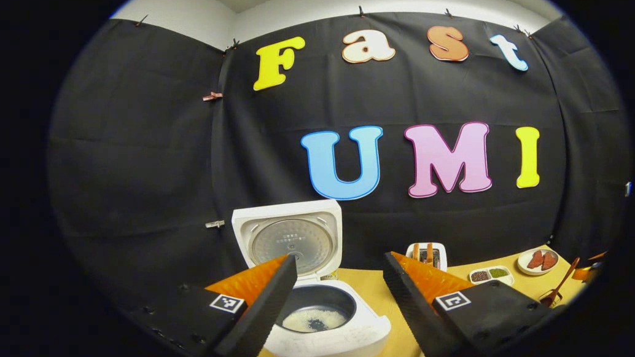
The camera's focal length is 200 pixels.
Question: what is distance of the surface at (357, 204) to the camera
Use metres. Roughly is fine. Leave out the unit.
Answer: 0.75

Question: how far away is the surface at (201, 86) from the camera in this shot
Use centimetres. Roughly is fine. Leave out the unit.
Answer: 82

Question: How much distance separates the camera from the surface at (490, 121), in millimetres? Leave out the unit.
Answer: 520

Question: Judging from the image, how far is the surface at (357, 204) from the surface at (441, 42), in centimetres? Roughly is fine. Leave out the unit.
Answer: 90

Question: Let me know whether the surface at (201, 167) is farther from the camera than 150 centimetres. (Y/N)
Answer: N

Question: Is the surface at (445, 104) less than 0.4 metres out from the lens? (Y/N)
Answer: N

